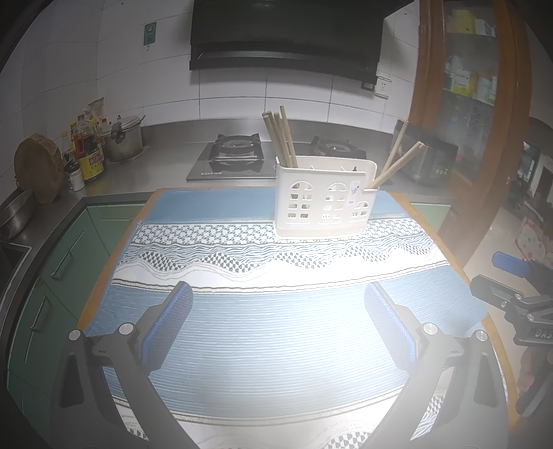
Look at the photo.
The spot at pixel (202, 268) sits 328 mm from the camera.
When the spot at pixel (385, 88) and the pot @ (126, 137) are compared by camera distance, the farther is the spot at pixel (385, 88).
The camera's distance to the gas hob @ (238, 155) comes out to 767 mm.
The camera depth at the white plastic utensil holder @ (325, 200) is 356 mm.
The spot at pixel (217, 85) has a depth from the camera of 835 mm.
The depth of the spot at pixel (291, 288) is 311 mm.
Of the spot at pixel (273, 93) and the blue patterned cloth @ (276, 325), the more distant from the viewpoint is the spot at pixel (273, 93).
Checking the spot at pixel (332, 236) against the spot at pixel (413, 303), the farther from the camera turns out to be the spot at pixel (332, 236).
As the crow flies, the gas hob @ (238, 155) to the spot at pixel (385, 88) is 878 mm.
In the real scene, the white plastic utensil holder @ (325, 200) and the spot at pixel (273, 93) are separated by 807 mm, point to point.
